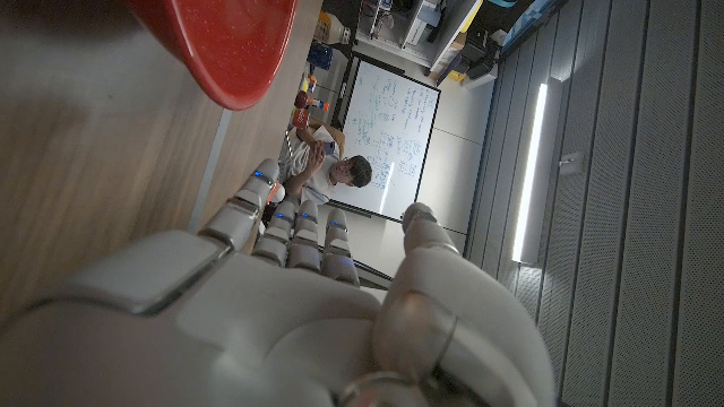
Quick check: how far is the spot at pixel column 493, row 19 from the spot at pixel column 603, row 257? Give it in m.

Around 1.926 m.

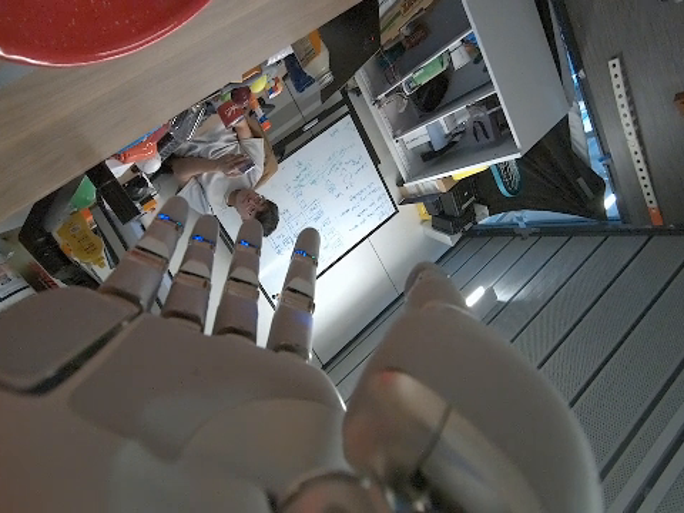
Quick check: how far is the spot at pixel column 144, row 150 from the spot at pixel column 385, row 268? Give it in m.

Around 2.138 m.

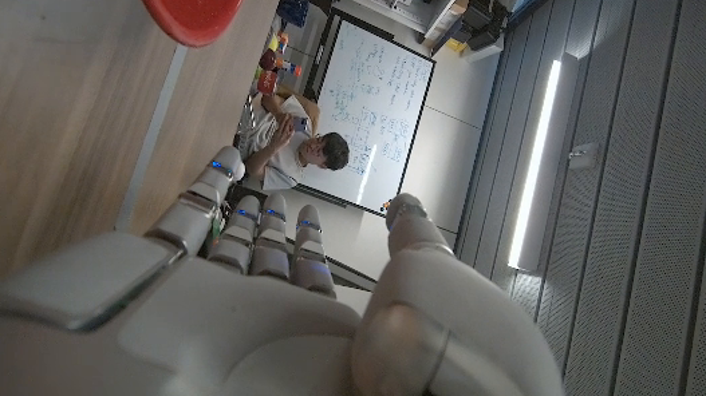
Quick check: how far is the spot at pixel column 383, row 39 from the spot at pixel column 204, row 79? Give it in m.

Around 2.164 m.

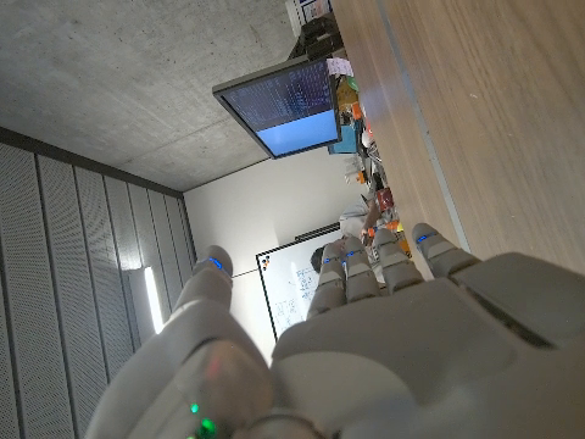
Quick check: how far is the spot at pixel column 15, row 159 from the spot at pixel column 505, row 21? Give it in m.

Around 1.929 m.

